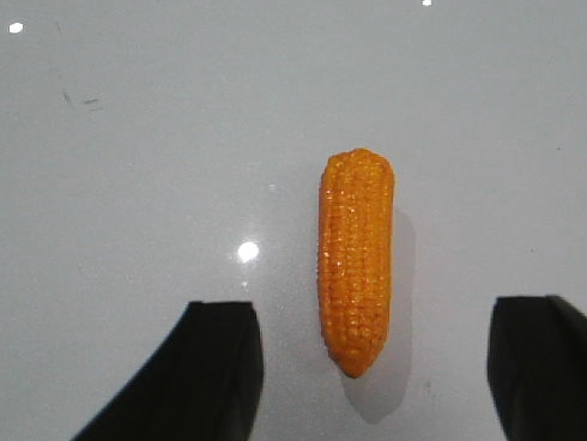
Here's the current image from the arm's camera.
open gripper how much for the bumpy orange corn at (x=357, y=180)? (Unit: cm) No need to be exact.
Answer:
Around 4 centimetres, I'd say.
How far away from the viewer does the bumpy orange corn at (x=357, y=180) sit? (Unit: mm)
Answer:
It's 343 millimetres away.
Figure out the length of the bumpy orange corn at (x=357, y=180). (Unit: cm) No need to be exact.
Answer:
Roughly 13 centimetres at its longest.
